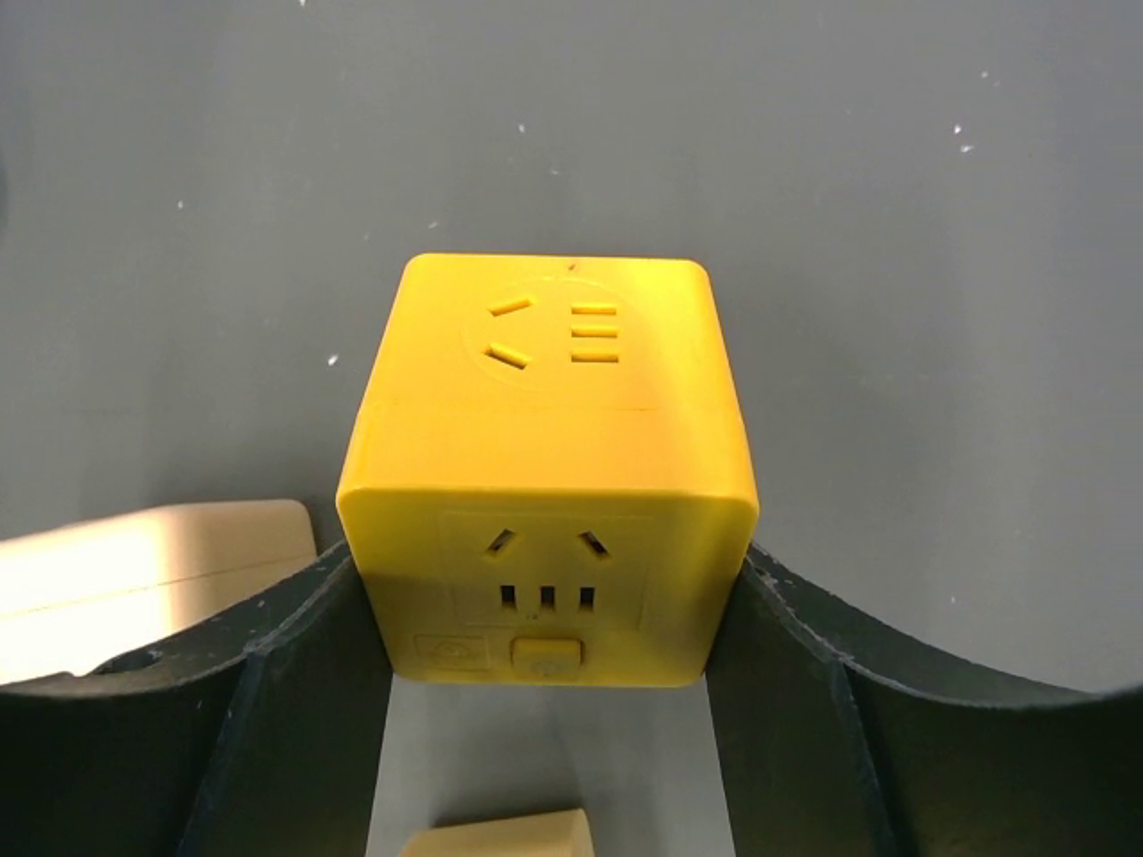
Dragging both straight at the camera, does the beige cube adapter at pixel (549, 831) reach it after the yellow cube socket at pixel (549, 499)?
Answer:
Yes.
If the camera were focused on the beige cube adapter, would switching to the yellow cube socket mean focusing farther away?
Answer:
No.
